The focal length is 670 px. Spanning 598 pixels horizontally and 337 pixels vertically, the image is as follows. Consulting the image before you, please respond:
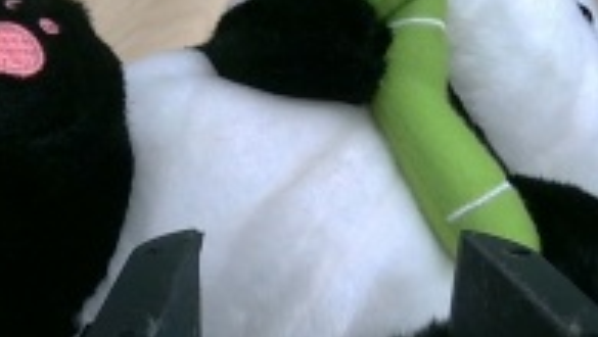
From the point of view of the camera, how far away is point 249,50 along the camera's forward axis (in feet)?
0.482

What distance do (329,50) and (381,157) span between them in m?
0.025

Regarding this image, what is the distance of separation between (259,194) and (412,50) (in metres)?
0.047

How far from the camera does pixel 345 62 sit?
0.142m

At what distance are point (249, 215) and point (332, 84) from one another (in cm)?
3.5

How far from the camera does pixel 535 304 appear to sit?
7.8cm

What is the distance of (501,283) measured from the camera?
86 millimetres

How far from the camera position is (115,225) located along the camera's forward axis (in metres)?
0.130

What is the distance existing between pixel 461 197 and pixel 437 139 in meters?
0.019

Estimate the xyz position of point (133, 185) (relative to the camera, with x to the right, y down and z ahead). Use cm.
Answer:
(-3.4, 0.4, 13.3)

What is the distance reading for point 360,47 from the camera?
14.3cm

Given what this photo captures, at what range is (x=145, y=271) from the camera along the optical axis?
86mm

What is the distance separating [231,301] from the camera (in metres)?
0.115

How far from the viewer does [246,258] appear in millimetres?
122

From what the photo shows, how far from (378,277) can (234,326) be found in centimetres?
2.6

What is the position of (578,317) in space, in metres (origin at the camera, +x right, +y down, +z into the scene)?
(0.031, 0.017, 0.074)

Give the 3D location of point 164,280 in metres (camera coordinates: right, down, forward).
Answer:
(-0.017, 0.014, 0.083)
